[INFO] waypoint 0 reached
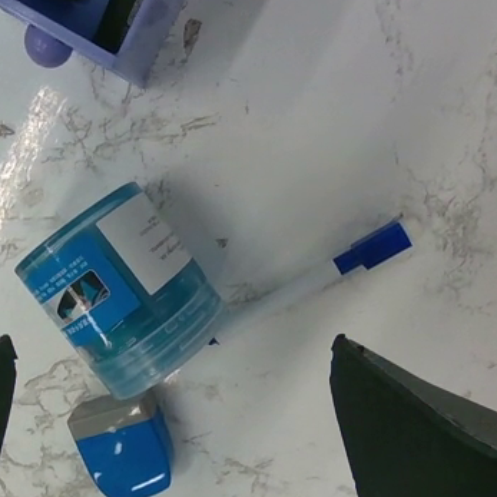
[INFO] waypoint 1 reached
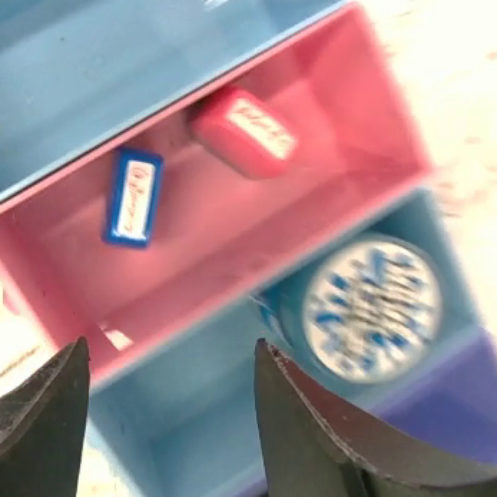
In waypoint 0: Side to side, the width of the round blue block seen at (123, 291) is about 6.2 cm.
